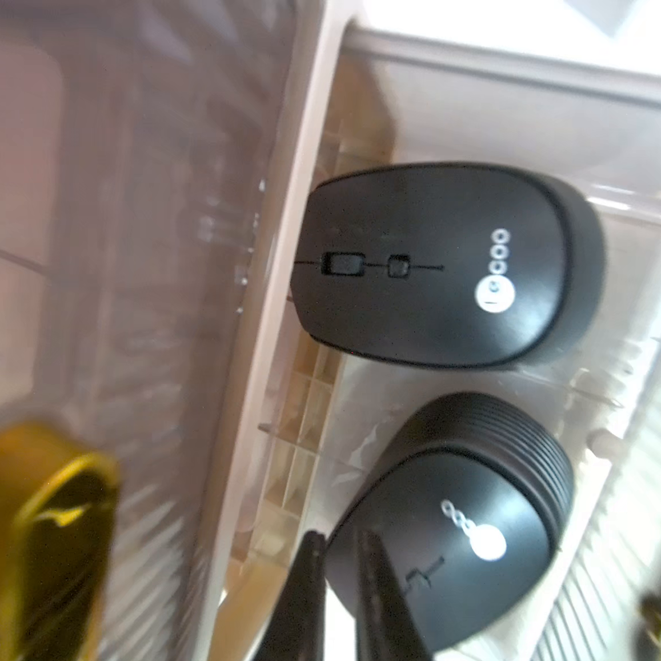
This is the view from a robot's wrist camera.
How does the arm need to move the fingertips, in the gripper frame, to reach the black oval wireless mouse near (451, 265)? right: 3.4 centimeters, up: 5.5 centimeters, forward: 4.8 centimeters
